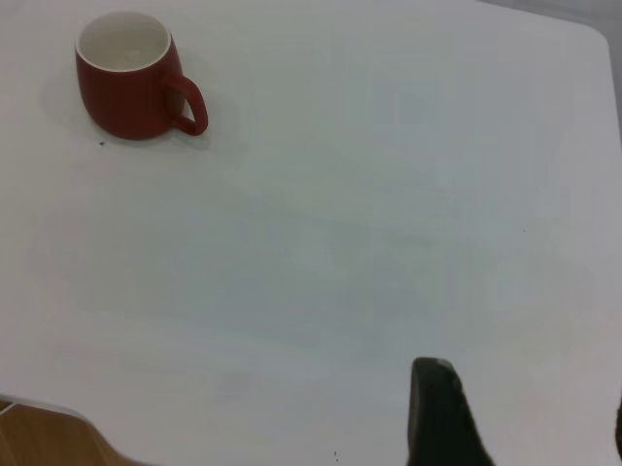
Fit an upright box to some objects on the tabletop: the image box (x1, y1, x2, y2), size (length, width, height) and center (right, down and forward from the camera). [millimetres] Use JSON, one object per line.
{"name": "red mug", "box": [76, 12, 208, 140], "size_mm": [111, 83, 91], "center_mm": [-153, -143, 562]}

